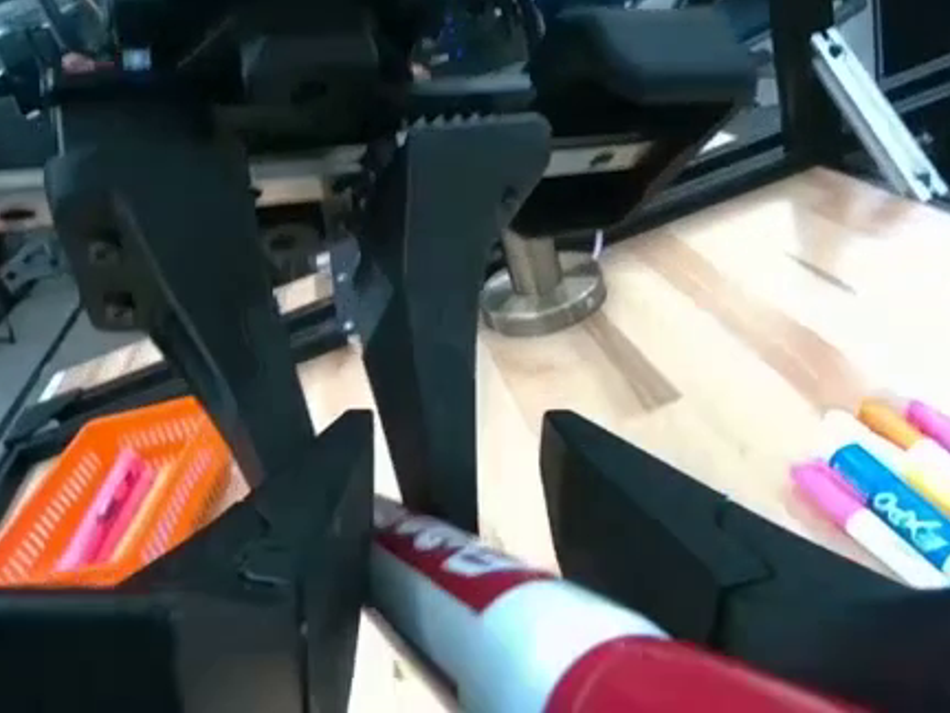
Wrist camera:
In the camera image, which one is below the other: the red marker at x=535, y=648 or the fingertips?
The red marker at x=535, y=648.
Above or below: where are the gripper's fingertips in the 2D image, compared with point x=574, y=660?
Above.
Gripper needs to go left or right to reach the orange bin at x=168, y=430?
Left.
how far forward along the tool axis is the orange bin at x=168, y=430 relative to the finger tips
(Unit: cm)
35.3 cm.
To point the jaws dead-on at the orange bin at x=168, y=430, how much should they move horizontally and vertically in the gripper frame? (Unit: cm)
17.7 cm to the left, then 18.9 cm down.
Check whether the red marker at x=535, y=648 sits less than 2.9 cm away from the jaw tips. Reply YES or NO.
NO.
